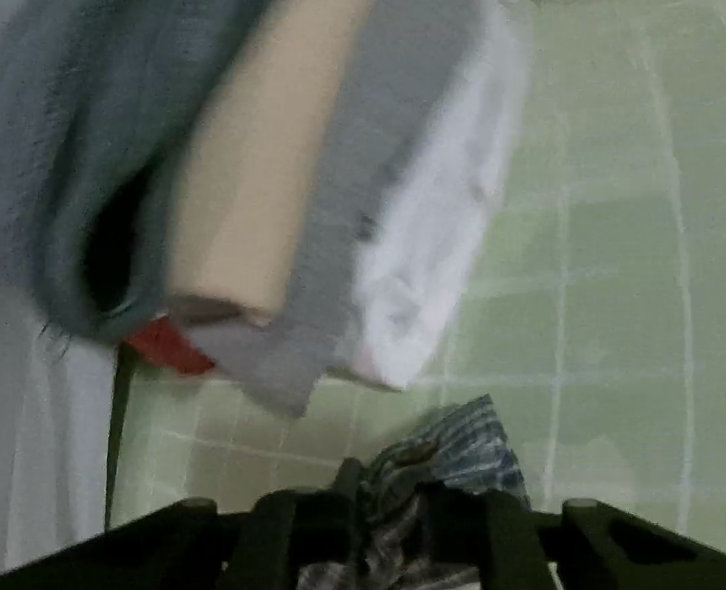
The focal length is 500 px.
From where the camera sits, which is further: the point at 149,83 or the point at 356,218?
the point at 356,218

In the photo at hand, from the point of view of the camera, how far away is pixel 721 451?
11.9 centimetres

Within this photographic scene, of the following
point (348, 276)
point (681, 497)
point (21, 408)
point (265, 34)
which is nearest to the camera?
point (681, 497)

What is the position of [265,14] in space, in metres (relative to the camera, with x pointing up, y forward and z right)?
(0.093, 0.145, -0.033)

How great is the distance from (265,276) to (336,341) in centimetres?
4.3

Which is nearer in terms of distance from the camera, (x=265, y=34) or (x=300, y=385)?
(x=265, y=34)

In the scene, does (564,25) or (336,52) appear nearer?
(336,52)

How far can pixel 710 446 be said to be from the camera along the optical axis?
12.2 cm

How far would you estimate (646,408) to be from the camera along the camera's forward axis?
142 mm

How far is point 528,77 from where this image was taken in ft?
0.849

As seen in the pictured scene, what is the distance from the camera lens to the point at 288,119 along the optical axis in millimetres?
157

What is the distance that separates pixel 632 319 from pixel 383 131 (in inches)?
4.46

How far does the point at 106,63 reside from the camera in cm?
13.2

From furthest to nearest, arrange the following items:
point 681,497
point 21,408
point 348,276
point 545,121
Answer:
point 21,408
point 545,121
point 348,276
point 681,497

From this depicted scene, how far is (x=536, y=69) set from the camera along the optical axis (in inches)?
10.30

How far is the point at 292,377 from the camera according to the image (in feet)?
0.604

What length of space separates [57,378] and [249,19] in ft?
0.982

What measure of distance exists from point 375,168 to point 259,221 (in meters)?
0.050

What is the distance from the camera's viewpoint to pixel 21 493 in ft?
0.946

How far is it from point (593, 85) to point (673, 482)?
0.201m

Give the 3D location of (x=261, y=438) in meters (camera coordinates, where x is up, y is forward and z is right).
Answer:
(-0.071, 0.239, -0.051)

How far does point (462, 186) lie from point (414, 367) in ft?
0.256

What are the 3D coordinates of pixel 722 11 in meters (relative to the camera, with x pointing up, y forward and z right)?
(0.171, 0.199, 0.202)
